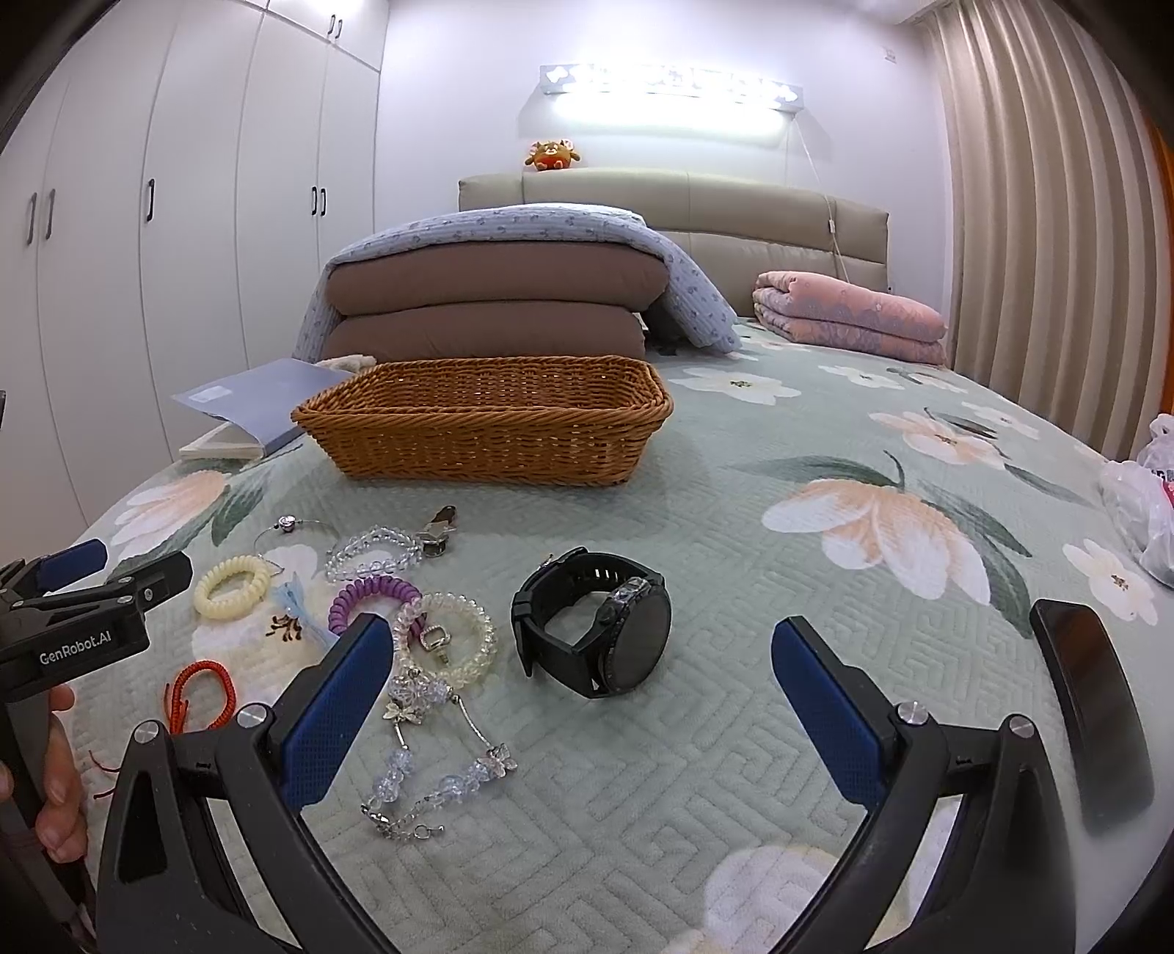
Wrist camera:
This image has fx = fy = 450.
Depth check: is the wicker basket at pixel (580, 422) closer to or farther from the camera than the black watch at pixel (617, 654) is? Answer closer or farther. Farther.
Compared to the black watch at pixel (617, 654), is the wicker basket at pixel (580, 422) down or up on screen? Up.
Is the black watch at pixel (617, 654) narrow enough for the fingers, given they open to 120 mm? Yep.
